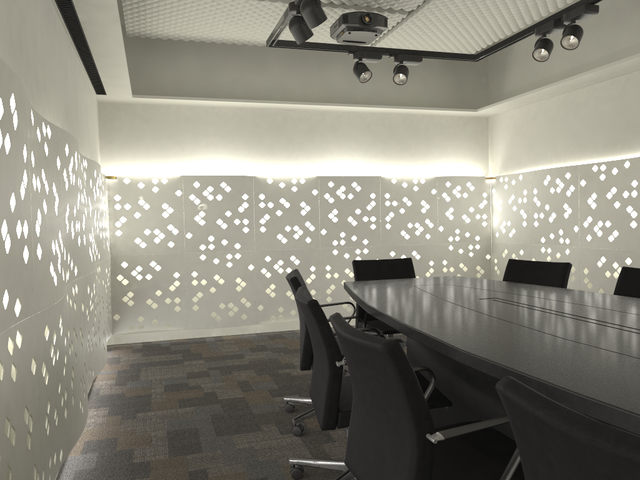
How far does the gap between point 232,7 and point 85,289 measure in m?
2.18

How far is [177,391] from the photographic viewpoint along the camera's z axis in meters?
3.34

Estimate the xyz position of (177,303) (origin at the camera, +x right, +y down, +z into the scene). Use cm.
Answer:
(-120, 53, 467)

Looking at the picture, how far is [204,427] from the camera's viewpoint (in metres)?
2.75

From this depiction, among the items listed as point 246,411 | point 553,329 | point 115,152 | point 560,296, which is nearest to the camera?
point 553,329

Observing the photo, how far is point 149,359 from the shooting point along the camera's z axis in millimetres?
4128

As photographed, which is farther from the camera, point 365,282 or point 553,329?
point 365,282

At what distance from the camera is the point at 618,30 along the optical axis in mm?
4050

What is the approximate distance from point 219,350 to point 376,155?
7.66 feet

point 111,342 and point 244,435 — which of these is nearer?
point 244,435

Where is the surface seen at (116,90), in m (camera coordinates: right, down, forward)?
(-1.54, -1.13, 4.19)

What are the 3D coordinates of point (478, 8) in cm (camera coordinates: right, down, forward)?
(113, -165, 394)

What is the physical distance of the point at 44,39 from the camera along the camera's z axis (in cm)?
227

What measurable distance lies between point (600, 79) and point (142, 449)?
13.0 ft

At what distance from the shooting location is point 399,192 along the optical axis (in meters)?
5.24

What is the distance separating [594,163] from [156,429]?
3.60 meters

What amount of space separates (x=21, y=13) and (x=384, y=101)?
12.6ft

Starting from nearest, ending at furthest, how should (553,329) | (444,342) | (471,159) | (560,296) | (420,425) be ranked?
(420,425)
(444,342)
(553,329)
(560,296)
(471,159)

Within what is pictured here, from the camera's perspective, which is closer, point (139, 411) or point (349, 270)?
point (139, 411)

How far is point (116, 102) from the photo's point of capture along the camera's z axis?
4.58 m

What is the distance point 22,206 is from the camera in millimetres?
1531

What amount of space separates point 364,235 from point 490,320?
3.22 m

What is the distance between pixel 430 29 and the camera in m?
4.37
